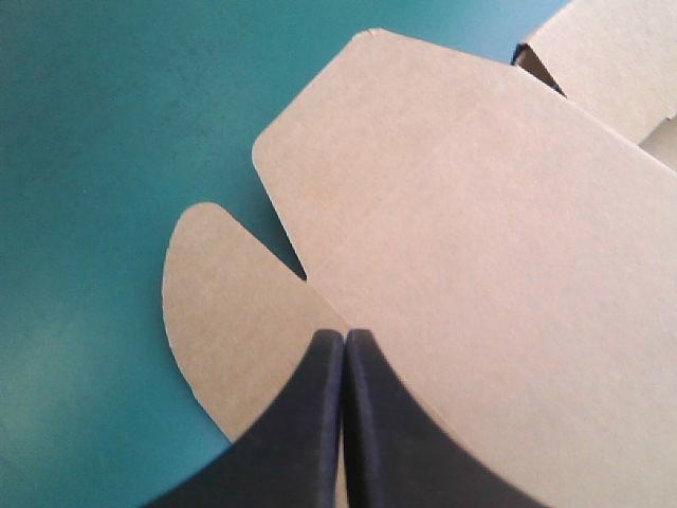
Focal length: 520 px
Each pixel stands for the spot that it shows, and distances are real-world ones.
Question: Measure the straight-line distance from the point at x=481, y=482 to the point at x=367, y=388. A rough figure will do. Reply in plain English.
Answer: Best guess: 3 cm.

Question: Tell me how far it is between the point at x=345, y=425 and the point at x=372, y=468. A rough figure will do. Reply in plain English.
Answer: About 3 cm.

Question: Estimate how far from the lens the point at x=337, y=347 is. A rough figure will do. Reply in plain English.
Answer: It's roughly 11 cm from the lens.

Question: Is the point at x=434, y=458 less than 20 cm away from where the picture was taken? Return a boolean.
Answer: True

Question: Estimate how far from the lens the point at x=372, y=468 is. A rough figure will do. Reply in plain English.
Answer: The depth is 7 cm.

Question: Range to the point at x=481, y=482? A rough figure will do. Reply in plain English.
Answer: Approximately 7 cm.

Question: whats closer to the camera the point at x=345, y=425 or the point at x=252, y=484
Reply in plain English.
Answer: The point at x=252, y=484 is closer.

